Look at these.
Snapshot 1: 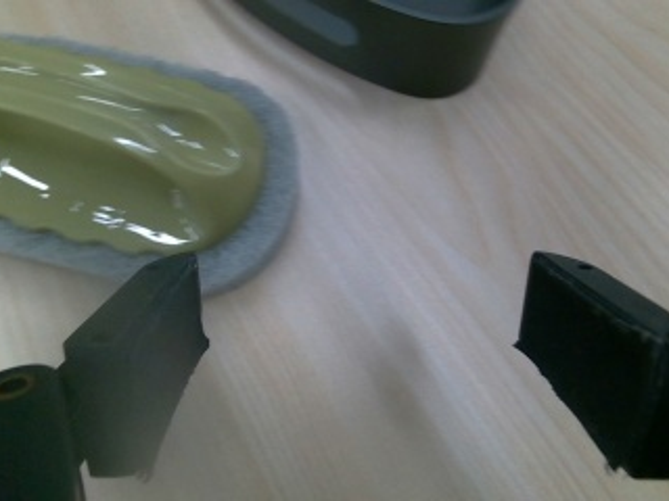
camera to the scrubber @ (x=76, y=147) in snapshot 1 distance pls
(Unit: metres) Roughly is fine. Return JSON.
{"result_m": 0.13}

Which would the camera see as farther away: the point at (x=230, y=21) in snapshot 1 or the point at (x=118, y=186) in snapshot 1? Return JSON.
{"result": "point at (x=230, y=21) in snapshot 1"}

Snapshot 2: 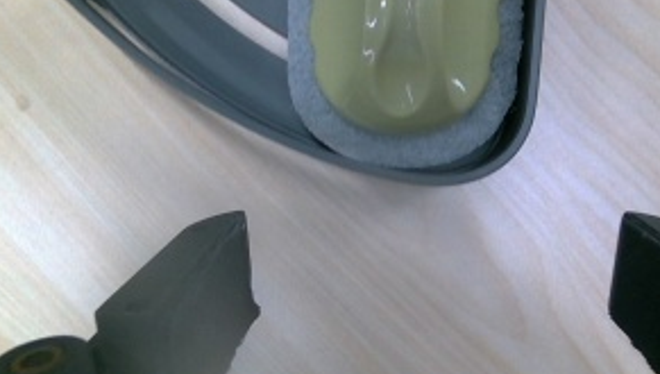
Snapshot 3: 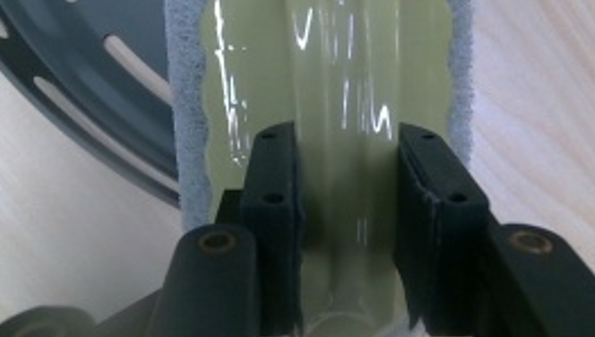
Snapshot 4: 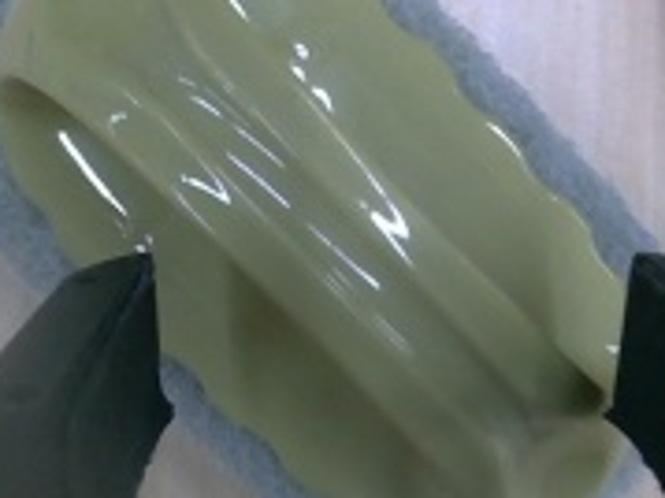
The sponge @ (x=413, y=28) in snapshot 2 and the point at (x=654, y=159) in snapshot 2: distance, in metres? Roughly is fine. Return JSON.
{"result_m": 0.11}

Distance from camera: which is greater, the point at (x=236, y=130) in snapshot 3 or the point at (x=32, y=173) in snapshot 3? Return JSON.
{"result": "point at (x=32, y=173) in snapshot 3"}

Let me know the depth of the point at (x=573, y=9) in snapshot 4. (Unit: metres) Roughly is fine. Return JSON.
{"result_m": 0.15}

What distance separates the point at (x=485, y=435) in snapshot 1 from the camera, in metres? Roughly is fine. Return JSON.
{"result_m": 0.15}

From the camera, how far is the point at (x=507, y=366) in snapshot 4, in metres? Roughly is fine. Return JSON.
{"result_m": 0.10}

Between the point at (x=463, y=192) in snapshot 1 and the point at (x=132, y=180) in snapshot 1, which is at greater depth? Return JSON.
{"result": "point at (x=463, y=192) in snapshot 1"}

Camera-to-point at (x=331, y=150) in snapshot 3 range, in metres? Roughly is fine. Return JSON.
{"result_m": 0.09}

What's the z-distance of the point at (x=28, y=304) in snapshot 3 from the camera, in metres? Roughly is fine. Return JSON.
{"result_m": 0.25}

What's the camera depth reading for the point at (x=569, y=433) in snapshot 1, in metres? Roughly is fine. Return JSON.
{"result_m": 0.16}

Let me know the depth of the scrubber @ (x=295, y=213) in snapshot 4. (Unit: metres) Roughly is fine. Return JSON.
{"result_m": 0.09}

